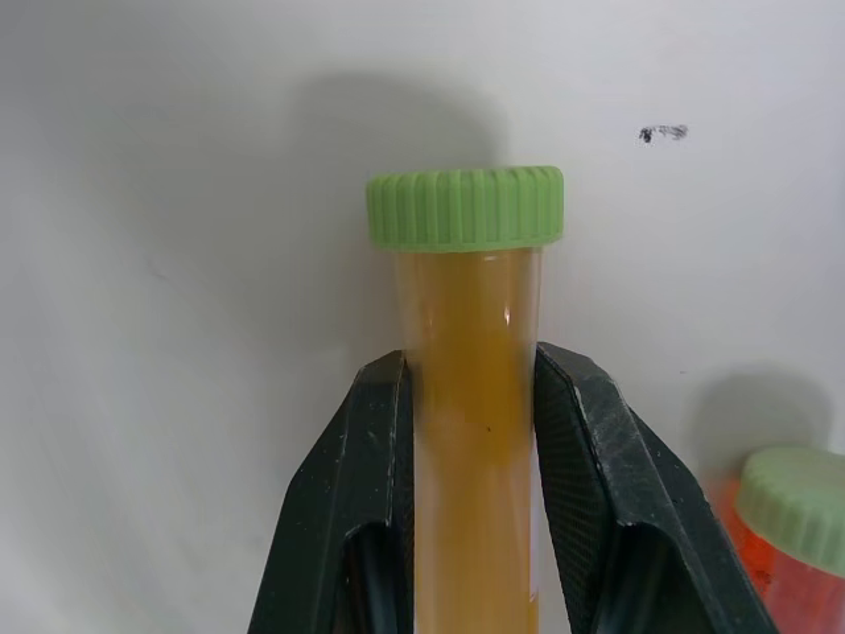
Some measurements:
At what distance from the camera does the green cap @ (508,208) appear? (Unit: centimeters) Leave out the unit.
7.4

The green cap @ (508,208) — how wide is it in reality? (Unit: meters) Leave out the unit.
0.012

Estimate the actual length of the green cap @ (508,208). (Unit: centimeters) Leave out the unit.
3.0

